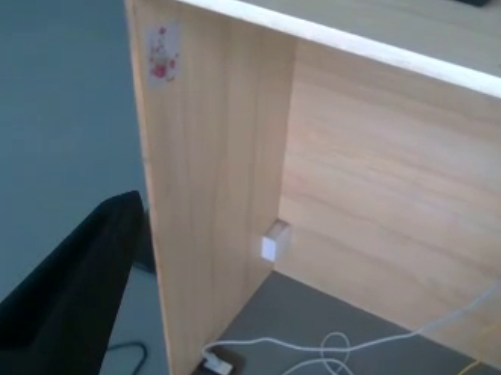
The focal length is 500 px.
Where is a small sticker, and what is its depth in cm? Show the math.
Location: (162, 35)
Endpoints: (162, 26), (162, 83)
Apparent span = 83 - 26 = 57 px
True span ≈ 7.4 cm
Distance from the camera = focal length × true span / apparent span = 500 × 7.4 / 57 = 64.9 cm
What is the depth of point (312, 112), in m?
1.079
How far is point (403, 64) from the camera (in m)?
0.454
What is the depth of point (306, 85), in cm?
104.3
